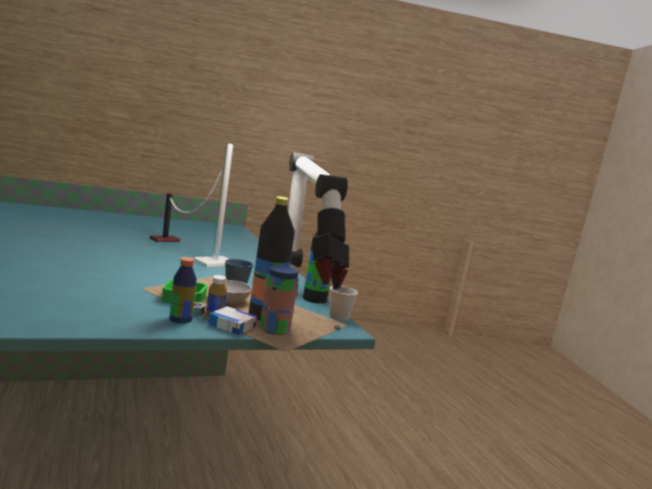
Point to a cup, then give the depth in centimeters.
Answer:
[341, 302], 130.4 centimeters

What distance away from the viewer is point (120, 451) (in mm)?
1947

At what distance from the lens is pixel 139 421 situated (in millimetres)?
2167

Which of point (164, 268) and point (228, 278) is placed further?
point (164, 268)

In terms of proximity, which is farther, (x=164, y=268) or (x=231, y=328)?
(x=164, y=268)

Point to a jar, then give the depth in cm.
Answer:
[279,300], 111.8 cm

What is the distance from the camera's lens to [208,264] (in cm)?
162.7

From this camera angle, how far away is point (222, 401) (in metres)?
2.455

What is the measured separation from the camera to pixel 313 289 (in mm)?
1431

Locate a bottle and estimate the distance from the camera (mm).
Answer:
(271, 251), 1182 mm

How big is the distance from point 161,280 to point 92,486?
92.0 centimetres

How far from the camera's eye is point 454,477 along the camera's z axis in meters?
2.153

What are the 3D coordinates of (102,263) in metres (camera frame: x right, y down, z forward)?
(-0.684, 0.059, 1.472)

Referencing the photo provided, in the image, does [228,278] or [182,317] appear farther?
[228,278]

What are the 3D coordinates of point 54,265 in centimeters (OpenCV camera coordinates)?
(-77.9, 6.1, 137.6)

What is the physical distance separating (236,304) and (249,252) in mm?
668

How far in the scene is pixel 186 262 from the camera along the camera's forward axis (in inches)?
43.21

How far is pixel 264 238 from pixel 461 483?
1608 millimetres

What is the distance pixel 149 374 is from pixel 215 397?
1.290 ft

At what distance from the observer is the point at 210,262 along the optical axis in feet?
5.376
